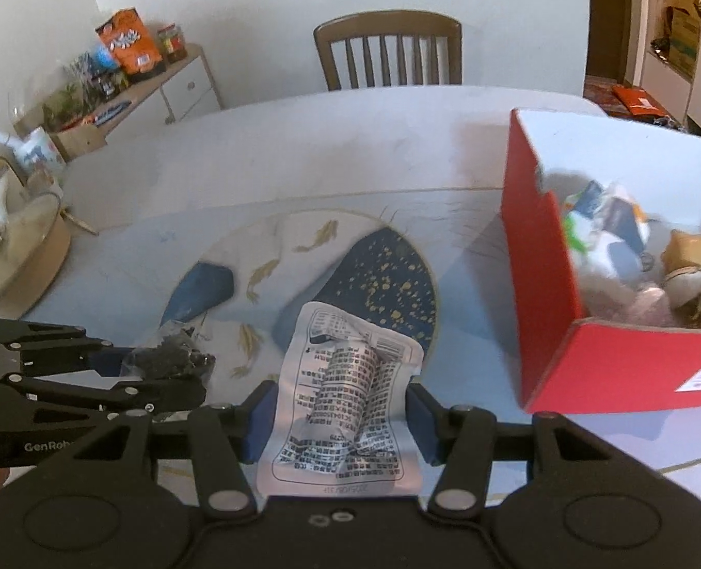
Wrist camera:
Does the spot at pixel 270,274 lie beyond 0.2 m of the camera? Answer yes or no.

Yes

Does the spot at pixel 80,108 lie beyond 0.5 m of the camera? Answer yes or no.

Yes

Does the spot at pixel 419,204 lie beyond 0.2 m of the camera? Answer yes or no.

Yes

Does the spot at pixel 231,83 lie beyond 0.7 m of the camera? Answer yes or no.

Yes

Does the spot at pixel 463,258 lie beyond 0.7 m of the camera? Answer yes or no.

No

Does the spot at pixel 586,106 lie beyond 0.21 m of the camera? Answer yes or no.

Yes

